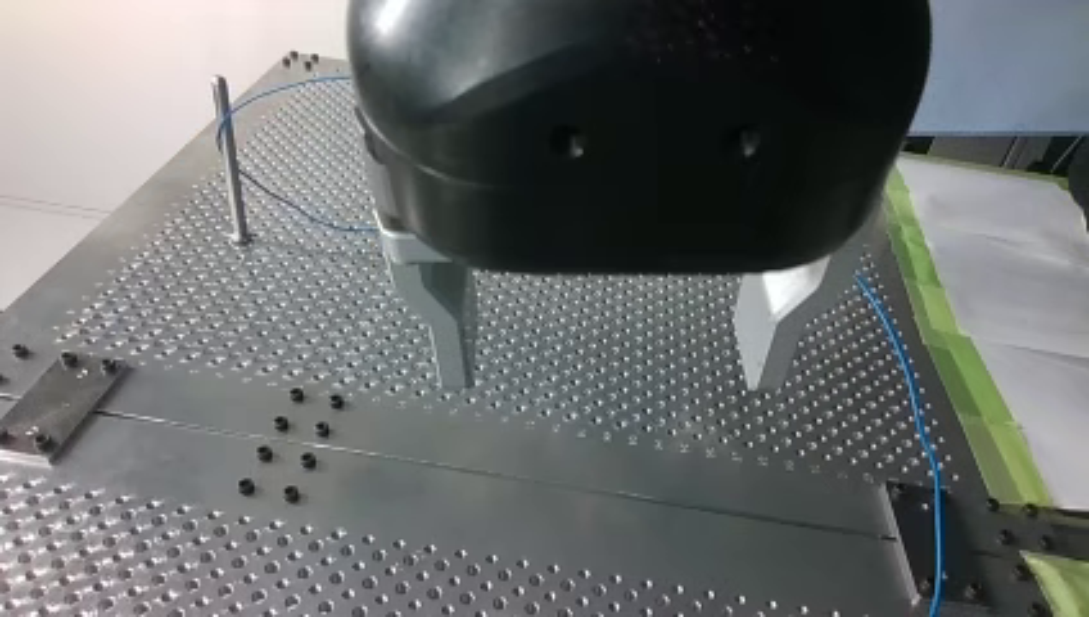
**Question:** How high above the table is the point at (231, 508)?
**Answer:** Around 0.0 in

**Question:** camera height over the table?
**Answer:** Around 16.7 in

